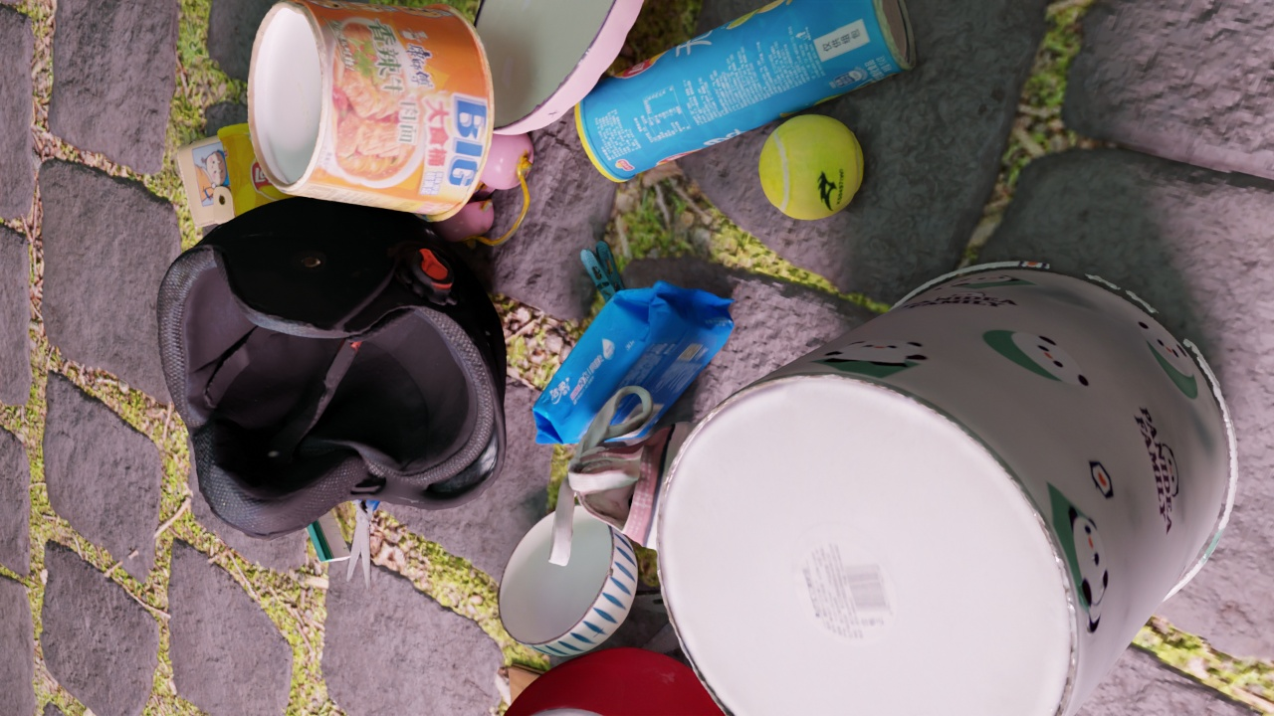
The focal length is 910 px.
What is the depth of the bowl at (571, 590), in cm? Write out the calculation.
Edges: (579, 505), (579, 655)
Physical size: about 11.7 cm
Apparent size = 655 - 505 = 150 px
Depth = focal length * physical size / apparent size = 910 * 11.7 / 150 = 71.0 cm
